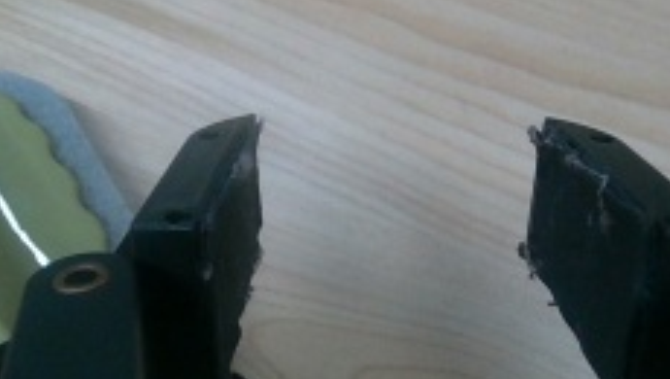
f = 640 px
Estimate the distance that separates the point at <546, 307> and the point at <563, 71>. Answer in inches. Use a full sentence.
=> distance from the point at <546, 307> to the point at <563, 71> is roughly 3 in
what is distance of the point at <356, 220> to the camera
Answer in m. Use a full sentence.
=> The camera sees the point at <356, 220> at a depth of 0.18 m.
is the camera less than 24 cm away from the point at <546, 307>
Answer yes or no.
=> yes
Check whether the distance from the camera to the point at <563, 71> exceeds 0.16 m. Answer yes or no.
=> yes
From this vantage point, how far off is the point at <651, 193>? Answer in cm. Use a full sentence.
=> The point at <651, 193> appears at a camera distance of 8 cm.
